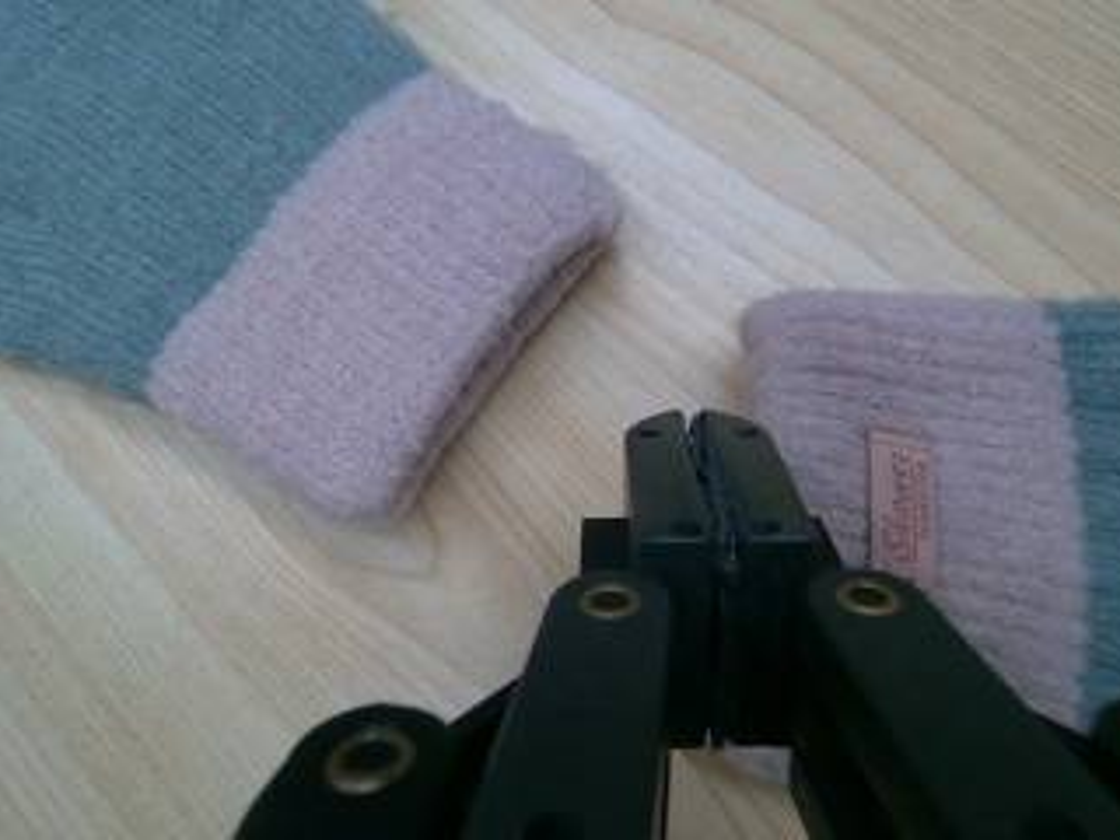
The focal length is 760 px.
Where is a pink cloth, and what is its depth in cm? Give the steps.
Pixel: (334, 358)
Edge pixels: (257, 461), (516, 121)
Size in the image = √((516 − 257)² + (461 − 121)²) = 427 px
Real size ≈ 7.8 cm
Distance from the camera = focal length × real size ÷ size in the image = 760 × 7.8 ÷ 427 = 13.9 cm
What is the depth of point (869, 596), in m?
0.072
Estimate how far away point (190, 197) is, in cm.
14.6
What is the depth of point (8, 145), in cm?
15.6
